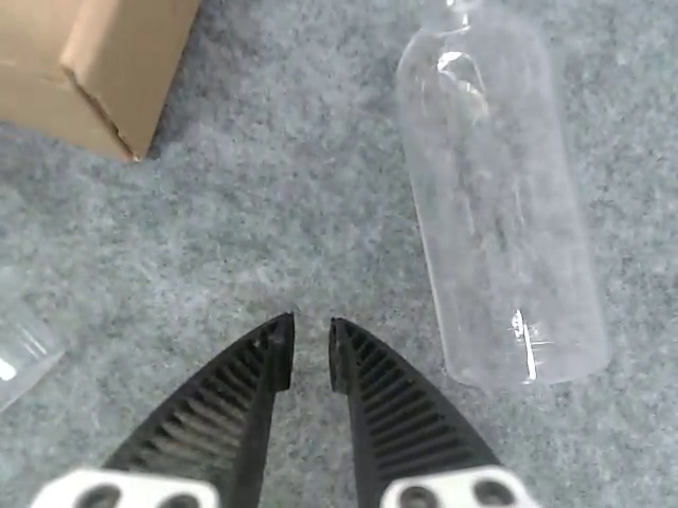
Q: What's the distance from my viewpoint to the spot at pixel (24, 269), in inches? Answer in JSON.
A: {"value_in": 5.1}
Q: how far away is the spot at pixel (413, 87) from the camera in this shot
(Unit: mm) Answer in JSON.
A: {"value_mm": 154}
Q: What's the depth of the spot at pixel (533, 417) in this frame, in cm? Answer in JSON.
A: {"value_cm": 15.3}
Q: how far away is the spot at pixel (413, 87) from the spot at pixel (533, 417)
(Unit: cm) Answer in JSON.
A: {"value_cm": 11.3}
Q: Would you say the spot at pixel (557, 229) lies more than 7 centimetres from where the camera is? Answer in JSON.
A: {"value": true}
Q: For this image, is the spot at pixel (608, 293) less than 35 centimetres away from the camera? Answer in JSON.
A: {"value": true}
